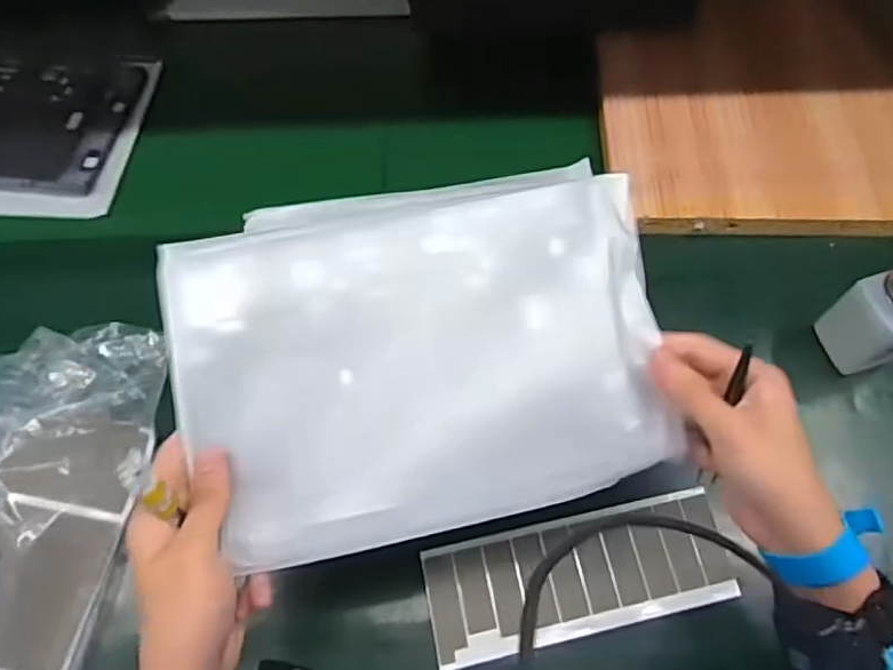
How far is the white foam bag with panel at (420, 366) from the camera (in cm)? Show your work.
Opposite edges: (175, 418), (654, 314)
Physical size ≈ 28.6 cm
Size in pixels = sqrt((654 - 175)^2 + (418 - 314)^2) = 490 px
Focal length ≈ 660 px
Distance = focal length * physical size / size in pixels = 660 * 28.6 / 490 = 38.5 cm
